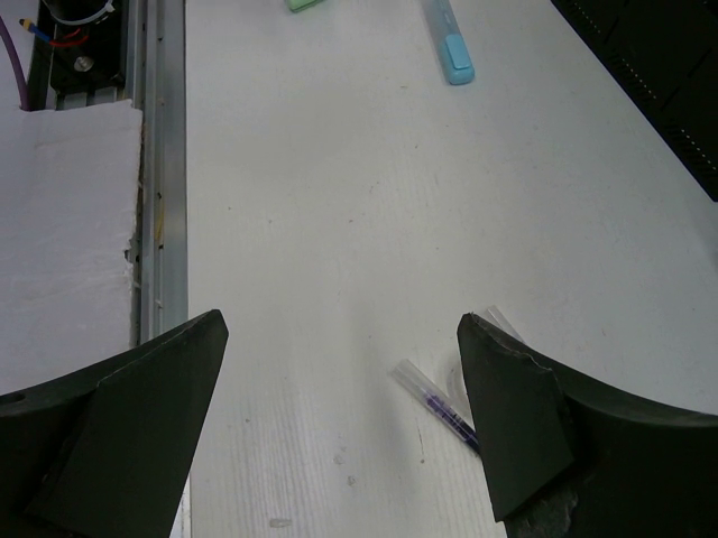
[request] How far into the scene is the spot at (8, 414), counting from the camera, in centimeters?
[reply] 6.3 cm
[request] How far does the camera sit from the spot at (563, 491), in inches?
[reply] 3.0 in
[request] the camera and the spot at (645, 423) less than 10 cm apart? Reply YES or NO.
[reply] YES
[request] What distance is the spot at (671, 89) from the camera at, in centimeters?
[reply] 33.9 cm
